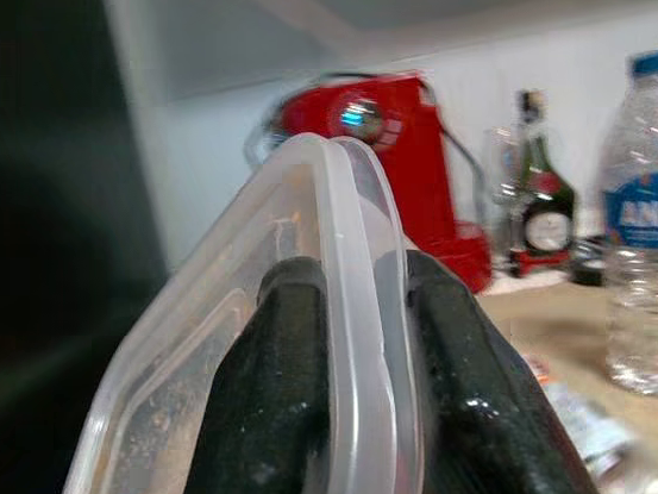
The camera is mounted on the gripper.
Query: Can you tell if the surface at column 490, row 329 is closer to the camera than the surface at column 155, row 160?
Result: yes
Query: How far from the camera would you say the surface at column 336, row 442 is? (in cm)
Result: around 6.5 cm
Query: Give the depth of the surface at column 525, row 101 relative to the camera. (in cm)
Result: around 65.3 cm
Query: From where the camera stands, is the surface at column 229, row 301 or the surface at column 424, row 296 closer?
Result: the surface at column 424, row 296
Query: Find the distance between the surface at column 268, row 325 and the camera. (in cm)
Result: around 7.0 cm
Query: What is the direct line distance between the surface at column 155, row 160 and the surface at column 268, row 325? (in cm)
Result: around 76.3 cm
